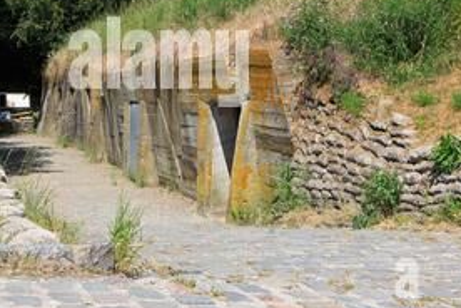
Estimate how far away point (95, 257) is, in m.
5.520
